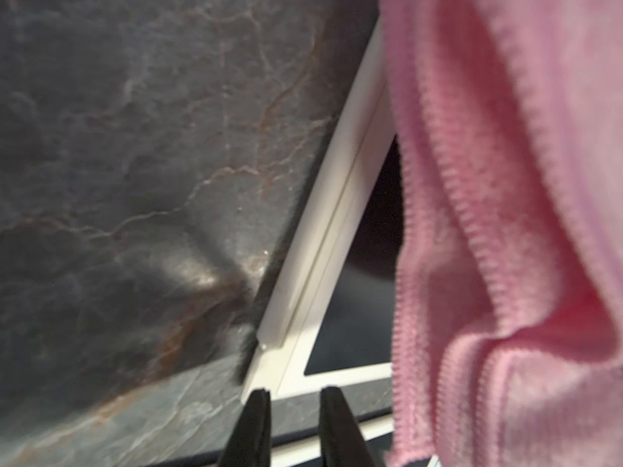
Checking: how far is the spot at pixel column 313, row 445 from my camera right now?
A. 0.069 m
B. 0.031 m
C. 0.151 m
C
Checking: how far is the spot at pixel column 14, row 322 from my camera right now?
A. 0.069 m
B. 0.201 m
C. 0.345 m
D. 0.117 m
A
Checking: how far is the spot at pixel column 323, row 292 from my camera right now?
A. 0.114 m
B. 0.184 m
A
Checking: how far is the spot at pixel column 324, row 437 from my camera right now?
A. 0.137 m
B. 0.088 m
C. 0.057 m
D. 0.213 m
B
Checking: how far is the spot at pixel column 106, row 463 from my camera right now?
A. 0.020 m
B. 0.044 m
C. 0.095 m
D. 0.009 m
C
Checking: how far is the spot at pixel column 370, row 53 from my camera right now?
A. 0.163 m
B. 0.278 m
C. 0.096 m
C
